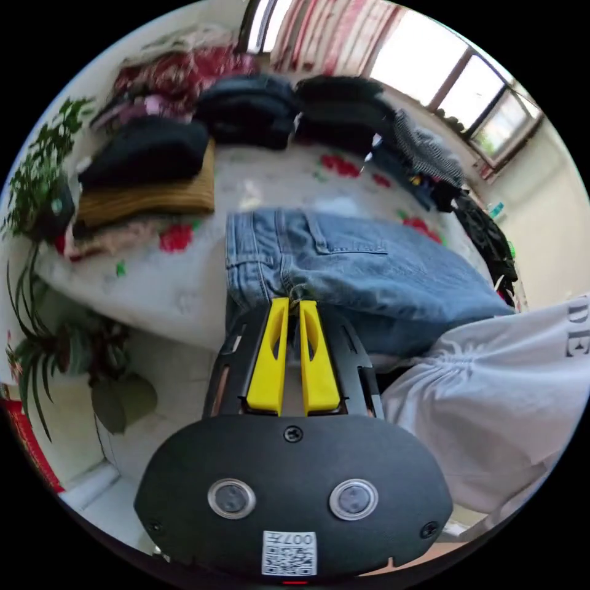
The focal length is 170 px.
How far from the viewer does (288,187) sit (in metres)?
0.37

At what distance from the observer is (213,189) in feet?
0.97

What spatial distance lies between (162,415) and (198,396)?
305 mm

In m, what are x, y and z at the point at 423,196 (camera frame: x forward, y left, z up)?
(0.495, -0.497, 0.407)

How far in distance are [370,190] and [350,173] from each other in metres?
0.09

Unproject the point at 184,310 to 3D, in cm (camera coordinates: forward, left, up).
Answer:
(23.7, 17.7, -1.6)

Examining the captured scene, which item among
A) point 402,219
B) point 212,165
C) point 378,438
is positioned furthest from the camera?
point 402,219

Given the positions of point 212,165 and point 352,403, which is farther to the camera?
point 212,165

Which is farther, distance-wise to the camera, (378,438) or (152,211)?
(152,211)

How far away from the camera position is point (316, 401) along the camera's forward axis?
62 mm

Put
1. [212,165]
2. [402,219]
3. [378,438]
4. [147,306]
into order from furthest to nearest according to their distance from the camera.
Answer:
1. [402,219]
2. [212,165]
3. [147,306]
4. [378,438]

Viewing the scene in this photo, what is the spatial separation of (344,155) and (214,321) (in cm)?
70.6

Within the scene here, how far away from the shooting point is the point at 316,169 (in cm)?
42.5

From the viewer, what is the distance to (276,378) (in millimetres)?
70

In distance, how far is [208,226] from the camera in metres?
0.29

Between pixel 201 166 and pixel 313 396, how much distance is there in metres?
0.39

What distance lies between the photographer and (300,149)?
0.46 meters

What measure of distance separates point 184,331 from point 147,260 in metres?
0.15

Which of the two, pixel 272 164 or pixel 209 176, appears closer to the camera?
pixel 209 176

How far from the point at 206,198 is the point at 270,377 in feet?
1.14

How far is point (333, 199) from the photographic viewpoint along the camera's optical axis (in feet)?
1.28

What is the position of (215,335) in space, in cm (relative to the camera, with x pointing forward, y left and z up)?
(24.7, 12.6, -5.5)

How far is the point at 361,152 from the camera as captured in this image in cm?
51.0
